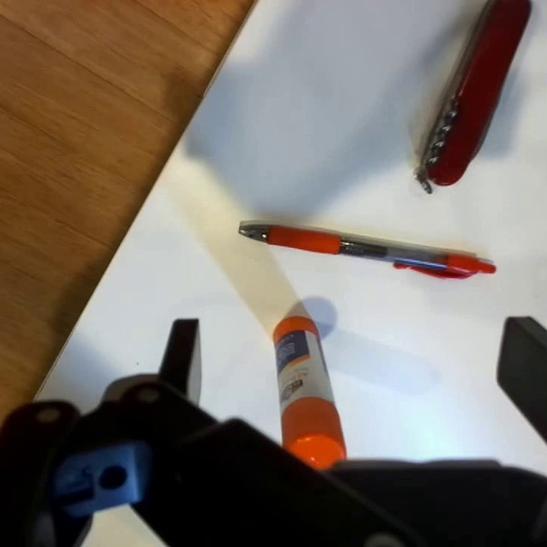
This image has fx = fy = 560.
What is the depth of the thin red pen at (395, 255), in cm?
31.1
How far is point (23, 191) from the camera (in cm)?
108.1
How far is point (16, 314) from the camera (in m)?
1.192
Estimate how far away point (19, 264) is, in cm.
114.4
